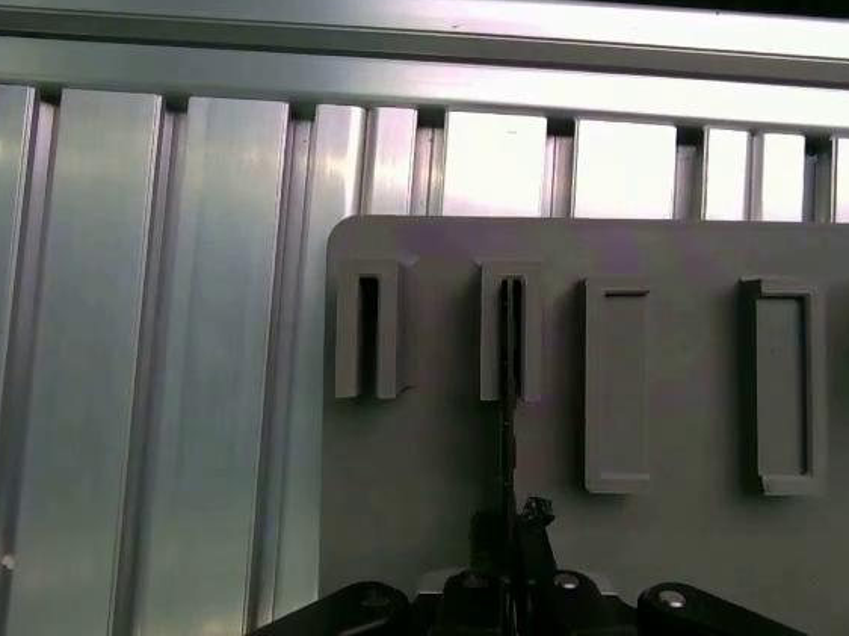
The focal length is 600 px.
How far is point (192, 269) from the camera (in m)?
0.18
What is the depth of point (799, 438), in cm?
16.3
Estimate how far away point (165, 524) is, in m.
0.18
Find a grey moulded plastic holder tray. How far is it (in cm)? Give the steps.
Location: (725, 432)
Edge pixels: (634, 592), (643, 222)
Span in the image = sqrt((643 - 634)^2 + (592 - 222)^2) = 370 px
Real span ≈ 10.7 cm
Distance from the camera = focal length * real span / span in the image = 600 * 10.7 / 370 = 17.4 cm
